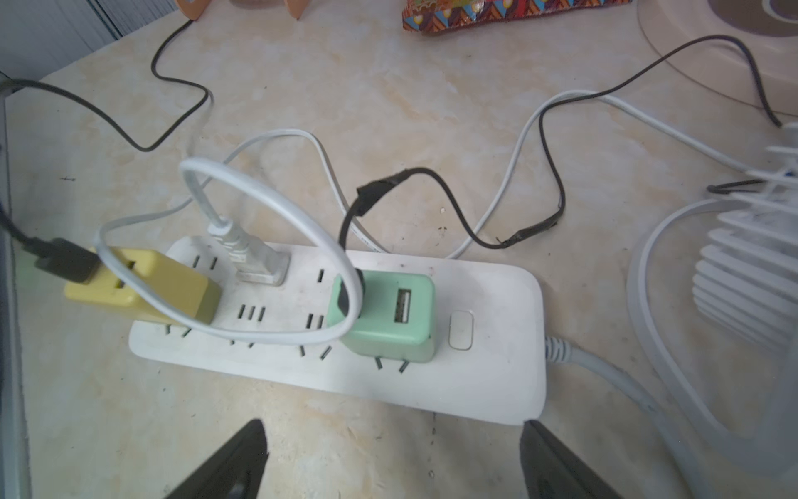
Towing the white plug at [262, 264] and the green adapter at [392, 331] away from the lens together, is the white plug at [262, 264] the trailing one?
[a] yes [b] no
=> [b]
If the gripper drifted off the power strip at [483, 378] and ended up over the white plug at [262, 264], which way did it drift, right or left?
[a] left [b] right
=> [a]
Reading the picture like a line of English text, which of the power strip at [483, 378] or the white plug at [262, 264] would you reach last?
[a] the power strip [b] the white plug
=> [a]
Which direction in the camera image, left or right, would you advise sending the gripper so it ends up nearer the yellow adapter at [189, 292]?
[a] left [b] right
=> [a]
In a depth map where nearer surfaces are rendered brighter, which of the white plug at [262, 264] or the green adapter at [392, 331] would appear darker?
[a] the white plug [b] the green adapter
=> [a]
